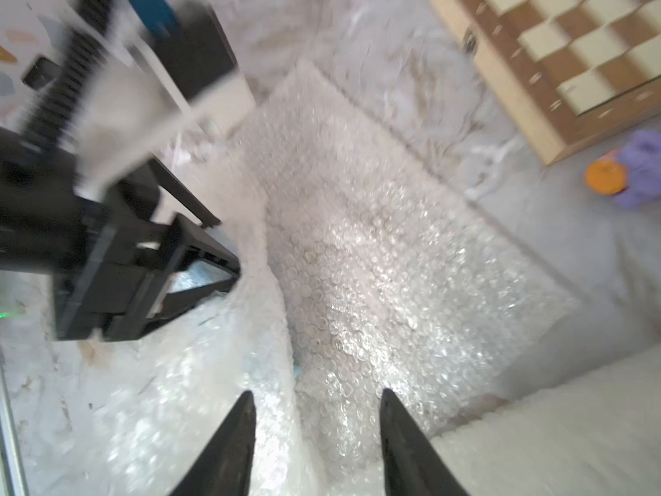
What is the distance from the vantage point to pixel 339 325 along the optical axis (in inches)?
9.04

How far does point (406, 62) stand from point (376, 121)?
0.215 ft

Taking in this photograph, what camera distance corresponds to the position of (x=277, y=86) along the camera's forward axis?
296 millimetres

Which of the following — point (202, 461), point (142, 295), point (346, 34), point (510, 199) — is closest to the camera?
point (202, 461)

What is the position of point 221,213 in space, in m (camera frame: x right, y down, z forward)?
(-0.109, -0.032, 0.272)

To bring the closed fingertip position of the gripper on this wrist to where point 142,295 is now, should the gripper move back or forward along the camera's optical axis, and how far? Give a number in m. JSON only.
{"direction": "forward", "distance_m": 0.033}

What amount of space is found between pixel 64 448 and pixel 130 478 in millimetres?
79

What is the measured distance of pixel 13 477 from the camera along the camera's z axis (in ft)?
0.82

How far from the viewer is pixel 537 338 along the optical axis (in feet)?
0.67

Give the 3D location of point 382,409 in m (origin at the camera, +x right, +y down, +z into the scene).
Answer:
(0.017, 0.050, 0.092)

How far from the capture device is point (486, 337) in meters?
0.21

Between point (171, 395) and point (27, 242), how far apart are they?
18.5cm

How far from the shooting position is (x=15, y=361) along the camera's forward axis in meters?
0.28

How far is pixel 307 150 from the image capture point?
272mm

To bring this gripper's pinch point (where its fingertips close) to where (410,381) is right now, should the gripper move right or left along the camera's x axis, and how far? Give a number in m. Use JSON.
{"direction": "right", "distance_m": 0.063}

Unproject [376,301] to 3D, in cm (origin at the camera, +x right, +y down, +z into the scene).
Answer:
(3.7, 4.1, 22.9)

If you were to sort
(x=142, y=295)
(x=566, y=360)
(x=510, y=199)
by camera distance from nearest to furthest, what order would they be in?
(x=142, y=295)
(x=566, y=360)
(x=510, y=199)

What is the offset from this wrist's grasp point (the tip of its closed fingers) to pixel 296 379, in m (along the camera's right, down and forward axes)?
(-0.024, 0.049, 0.130)

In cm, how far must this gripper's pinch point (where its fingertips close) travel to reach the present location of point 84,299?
10.7

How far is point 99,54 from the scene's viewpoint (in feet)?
0.33

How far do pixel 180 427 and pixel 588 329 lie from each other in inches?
12.71

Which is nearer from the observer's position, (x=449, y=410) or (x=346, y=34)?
(x=449, y=410)

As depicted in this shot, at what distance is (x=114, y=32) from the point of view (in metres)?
0.10

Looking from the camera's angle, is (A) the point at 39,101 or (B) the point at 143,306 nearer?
(A) the point at 39,101

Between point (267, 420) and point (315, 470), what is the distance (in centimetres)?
4.9

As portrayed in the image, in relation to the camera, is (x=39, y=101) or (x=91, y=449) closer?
(x=39, y=101)

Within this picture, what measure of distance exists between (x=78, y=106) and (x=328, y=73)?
243 mm
